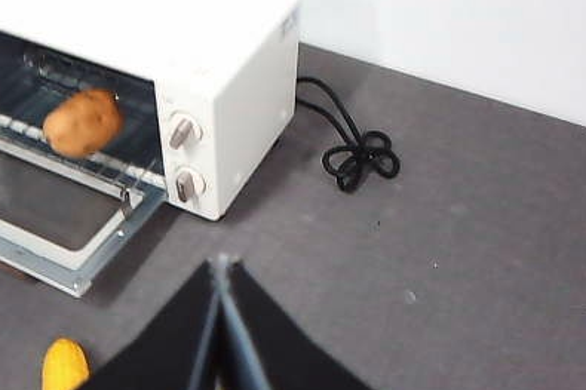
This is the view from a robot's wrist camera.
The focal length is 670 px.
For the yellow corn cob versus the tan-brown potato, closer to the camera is the yellow corn cob.
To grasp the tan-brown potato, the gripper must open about 8 cm.
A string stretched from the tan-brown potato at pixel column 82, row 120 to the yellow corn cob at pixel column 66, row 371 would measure 25 cm.
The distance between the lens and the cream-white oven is 68 cm.
